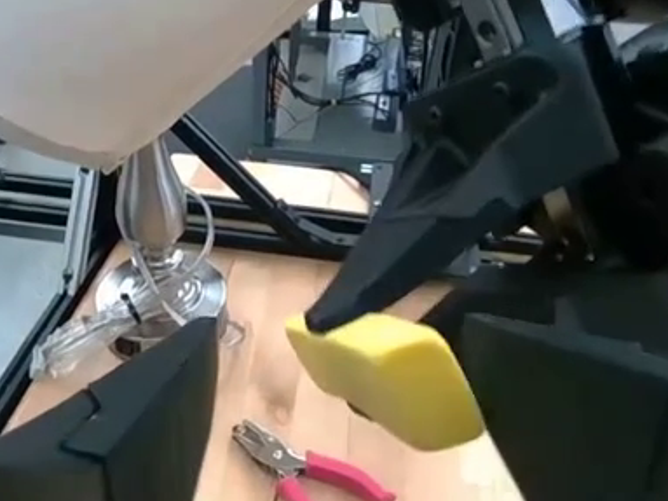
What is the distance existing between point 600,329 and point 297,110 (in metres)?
2.535

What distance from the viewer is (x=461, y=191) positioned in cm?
13.7

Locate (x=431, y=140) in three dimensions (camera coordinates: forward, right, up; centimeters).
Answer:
(17.3, 2.9, 3.3)

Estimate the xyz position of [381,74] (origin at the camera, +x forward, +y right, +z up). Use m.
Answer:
(2.848, 0.232, 0.880)

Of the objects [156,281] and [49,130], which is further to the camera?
[156,281]

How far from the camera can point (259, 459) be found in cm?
45.0

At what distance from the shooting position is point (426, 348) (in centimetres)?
10.1

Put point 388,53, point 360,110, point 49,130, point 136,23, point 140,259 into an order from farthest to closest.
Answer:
point 388,53
point 360,110
point 140,259
point 49,130
point 136,23

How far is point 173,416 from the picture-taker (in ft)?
0.261

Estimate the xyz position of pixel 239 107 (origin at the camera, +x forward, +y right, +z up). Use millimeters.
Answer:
(2191, -369, 558)

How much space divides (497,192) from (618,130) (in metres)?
0.043

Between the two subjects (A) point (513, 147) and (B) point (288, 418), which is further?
(B) point (288, 418)

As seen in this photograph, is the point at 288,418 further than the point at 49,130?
Yes

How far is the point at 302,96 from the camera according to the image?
2.505 meters

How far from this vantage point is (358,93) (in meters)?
2.723

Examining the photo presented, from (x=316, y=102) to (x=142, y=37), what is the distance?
2344 mm

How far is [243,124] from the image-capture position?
2209 millimetres

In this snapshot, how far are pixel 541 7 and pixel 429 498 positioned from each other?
39.8 centimetres

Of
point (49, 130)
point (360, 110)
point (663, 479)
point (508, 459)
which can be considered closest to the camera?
point (663, 479)

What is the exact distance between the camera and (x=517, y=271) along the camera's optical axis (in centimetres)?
18.4

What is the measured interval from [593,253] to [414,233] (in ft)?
0.209

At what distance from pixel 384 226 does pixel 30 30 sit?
22.4 centimetres

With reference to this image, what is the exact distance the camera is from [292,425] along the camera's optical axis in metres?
0.491
